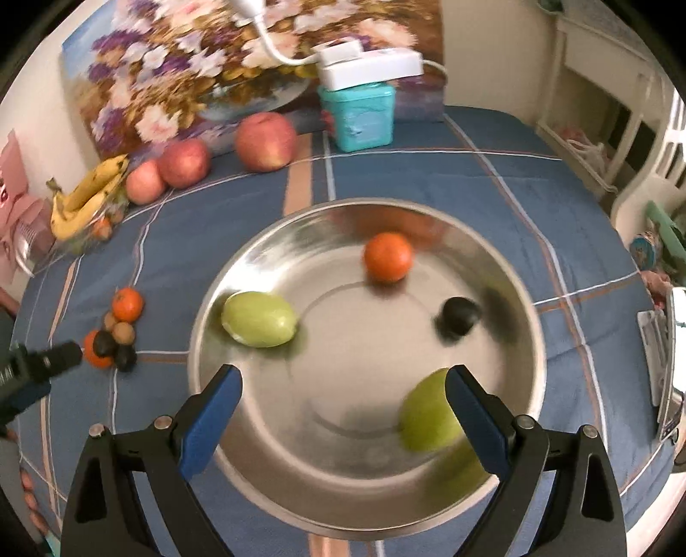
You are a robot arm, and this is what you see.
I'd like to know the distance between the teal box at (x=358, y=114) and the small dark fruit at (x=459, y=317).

about 24.2 centimetres

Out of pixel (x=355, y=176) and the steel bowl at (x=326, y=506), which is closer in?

the steel bowl at (x=326, y=506)

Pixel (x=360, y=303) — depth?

about 19.5 centimetres

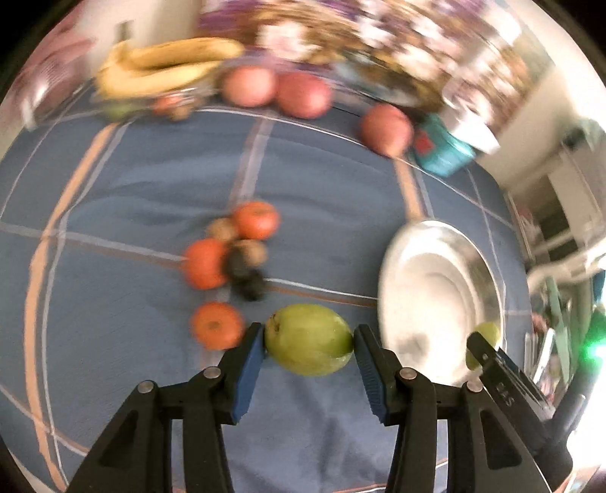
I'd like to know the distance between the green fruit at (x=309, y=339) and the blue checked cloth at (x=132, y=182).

about 23.3 centimetres

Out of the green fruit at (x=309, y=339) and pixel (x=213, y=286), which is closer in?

the green fruit at (x=309, y=339)

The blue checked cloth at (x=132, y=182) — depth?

about 18.1 centimetres

